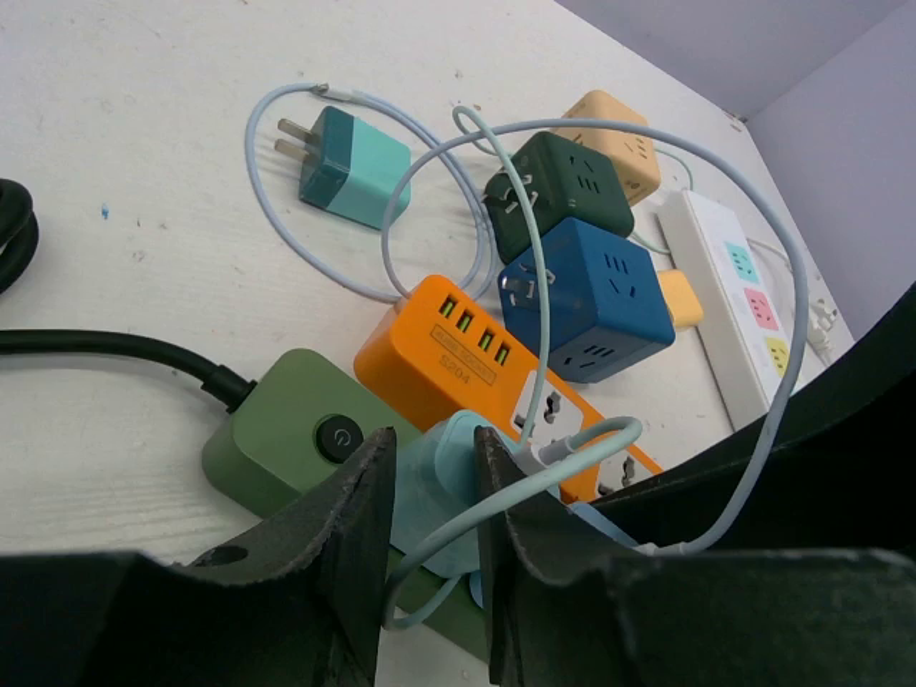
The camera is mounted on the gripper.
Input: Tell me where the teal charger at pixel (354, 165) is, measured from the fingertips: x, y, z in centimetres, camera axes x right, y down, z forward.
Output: -4.0, -10.3, 9.0
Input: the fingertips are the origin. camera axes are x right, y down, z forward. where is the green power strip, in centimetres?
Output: -4.2, -0.3, 2.6
